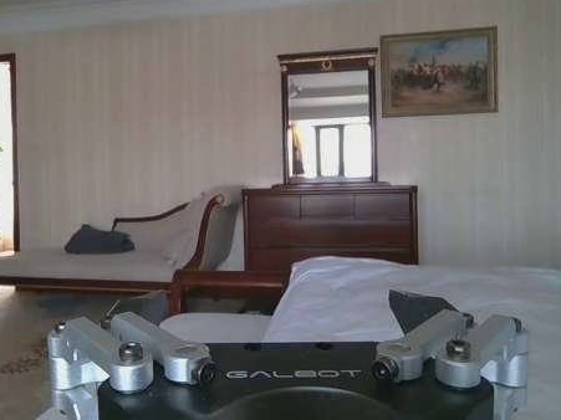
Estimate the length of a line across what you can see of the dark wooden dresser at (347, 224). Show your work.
Physical size: about 108.7 cm
Opposite edges: (244, 229), (415, 222)
Apparent size = sqrt((415 - 244)^2 + (229 - 222)^2) = 171 px
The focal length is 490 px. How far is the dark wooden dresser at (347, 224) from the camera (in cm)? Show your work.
Depth = focal length * physical size / apparent size = 490 * 108.7 / 171 = 311.5 cm
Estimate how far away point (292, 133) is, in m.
3.563
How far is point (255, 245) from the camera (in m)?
3.232
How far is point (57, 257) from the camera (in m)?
3.450
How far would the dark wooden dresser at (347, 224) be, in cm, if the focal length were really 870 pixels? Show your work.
Depth = focal length * physical size / apparent size = 870 * 108.7 / 171 = 553.0 cm
